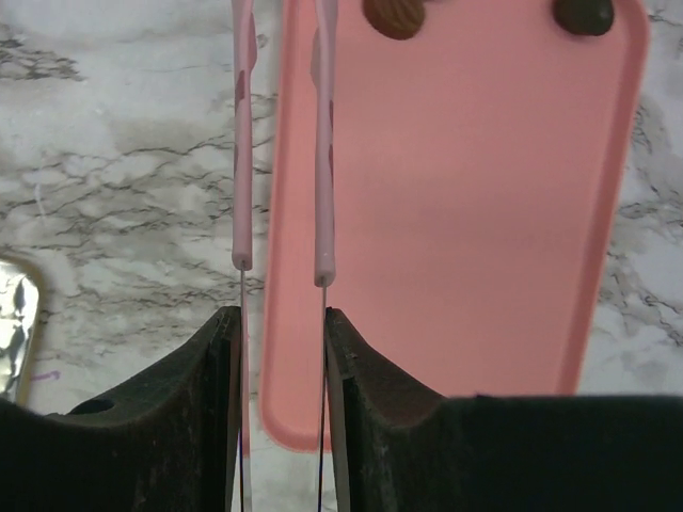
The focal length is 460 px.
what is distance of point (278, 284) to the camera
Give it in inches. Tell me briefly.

The distance from the camera to point (278, 284) is 11 in.

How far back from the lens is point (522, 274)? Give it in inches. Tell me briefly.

The camera is separated from point (522, 274) by 13 in.

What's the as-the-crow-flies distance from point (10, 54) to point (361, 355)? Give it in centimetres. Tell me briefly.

Measured point to point, point (10, 54) and point (361, 355) are 27 cm apart.

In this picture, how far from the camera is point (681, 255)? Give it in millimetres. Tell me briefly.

In camera coordinates, point (681, 255) has a depth of 346 mm.

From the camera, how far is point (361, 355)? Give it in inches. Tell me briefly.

The camera sees point (361, 355) at a depth of 4 in.

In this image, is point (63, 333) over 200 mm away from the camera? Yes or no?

Yes.

